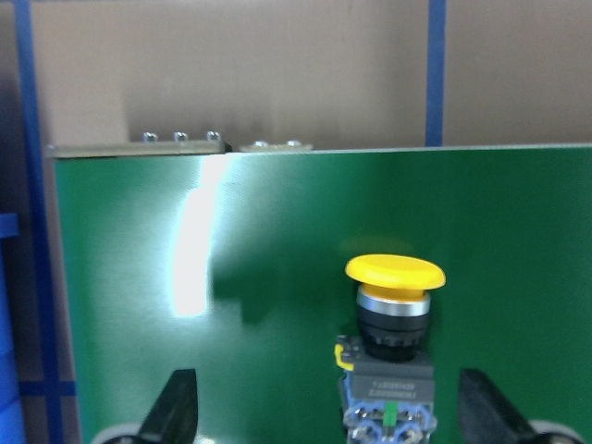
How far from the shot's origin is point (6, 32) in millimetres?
249

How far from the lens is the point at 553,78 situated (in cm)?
25.0

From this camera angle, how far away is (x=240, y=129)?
0.836 ft

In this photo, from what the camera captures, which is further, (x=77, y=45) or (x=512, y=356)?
(x=77, y=45)

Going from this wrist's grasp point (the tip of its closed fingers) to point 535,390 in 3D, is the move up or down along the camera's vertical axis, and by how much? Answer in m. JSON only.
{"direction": "down", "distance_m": 0.022}

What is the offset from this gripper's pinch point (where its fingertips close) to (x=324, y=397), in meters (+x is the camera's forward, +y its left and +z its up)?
(0.043, 0.000, -0.025)

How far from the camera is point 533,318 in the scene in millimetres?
200

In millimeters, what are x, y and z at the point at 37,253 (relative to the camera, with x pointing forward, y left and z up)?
(264, 161, -19)

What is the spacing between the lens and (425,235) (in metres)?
0.196

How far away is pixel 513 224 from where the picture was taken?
19.5 centimetres

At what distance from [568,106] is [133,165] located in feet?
0.800

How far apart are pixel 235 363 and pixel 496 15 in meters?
0.239

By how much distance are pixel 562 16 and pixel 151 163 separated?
244mm

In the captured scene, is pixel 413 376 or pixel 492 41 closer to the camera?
pixel 413 376

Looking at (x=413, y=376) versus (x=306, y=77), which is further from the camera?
(x=306, y=77)

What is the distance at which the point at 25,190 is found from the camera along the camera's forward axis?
260 mm

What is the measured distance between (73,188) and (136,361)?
8.5cm

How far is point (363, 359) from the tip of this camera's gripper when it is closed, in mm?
30

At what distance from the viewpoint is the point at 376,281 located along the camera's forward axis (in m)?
0.185

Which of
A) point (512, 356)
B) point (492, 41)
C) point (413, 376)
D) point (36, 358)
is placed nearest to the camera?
point (413, 376)

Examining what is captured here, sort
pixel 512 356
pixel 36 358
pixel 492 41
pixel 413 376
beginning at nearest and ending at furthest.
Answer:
pixel 413 376, pixel 512 356, pixel 492 41, pixel 36 358

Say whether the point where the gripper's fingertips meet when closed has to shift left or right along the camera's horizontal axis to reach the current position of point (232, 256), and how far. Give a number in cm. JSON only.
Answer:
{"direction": "left", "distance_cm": 4.3}

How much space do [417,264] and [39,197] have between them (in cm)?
22.4

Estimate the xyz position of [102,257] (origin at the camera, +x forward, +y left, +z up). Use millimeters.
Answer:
(196, 90, -15)

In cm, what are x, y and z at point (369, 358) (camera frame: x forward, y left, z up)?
(18.5, -3.1, -5.8)

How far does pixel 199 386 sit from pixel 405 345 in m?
0.098

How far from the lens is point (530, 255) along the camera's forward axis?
0.646 feet
